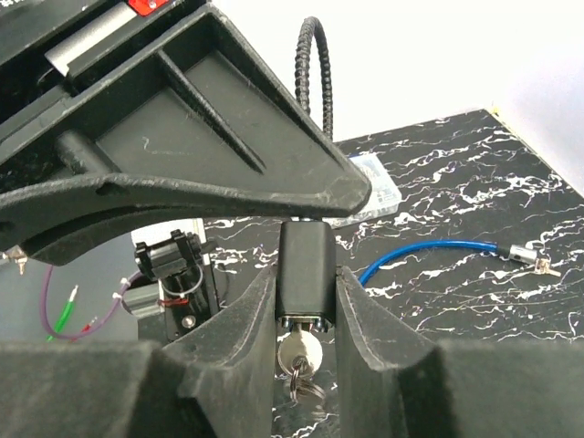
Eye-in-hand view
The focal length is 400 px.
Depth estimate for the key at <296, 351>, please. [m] Its depth is about 0.124 metres.
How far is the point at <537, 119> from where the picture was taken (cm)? Close to 82.8 centimetres.
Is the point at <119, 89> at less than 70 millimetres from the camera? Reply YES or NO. NO
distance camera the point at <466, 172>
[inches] That's 31.2 inches.
